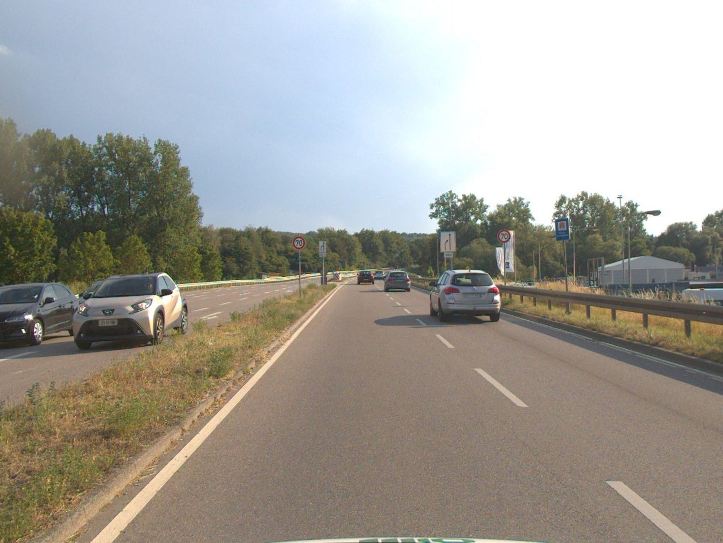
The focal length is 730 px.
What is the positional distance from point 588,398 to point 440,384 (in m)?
1.99

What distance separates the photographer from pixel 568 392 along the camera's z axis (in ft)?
30.0

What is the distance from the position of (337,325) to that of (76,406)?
43.6 ft

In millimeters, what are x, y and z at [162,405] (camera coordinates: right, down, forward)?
(-1935, 1242, 7160)

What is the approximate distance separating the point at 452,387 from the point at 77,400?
455cm

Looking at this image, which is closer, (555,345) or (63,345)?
(555,345)

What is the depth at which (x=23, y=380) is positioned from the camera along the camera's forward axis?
1134cm

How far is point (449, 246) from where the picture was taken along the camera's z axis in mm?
58973

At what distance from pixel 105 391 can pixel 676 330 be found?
12913 mm

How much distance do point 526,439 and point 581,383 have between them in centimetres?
345

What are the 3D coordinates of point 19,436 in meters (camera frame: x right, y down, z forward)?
(-2.81, 1.29, 6.08)

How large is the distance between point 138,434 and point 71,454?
26.7 inches

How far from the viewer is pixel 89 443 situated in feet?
19.5

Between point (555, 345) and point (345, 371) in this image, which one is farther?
point (555, 345)

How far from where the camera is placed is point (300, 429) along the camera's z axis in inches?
281

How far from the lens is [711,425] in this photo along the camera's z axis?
714 centimetres

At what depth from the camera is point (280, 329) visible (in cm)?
1627

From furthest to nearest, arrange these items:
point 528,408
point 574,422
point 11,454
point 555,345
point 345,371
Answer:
point 555,345 > point 345,371 > point 528,408 > point 574,422 > point 11,454

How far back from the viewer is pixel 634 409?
26.2 feet

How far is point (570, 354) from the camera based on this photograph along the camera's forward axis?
1322 cm

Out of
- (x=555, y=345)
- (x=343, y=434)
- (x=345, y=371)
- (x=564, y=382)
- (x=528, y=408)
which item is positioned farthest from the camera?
(x=555, y=345)

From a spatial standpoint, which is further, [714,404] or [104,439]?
[714,404]

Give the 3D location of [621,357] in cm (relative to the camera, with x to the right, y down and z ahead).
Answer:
(456, 144, 1271)
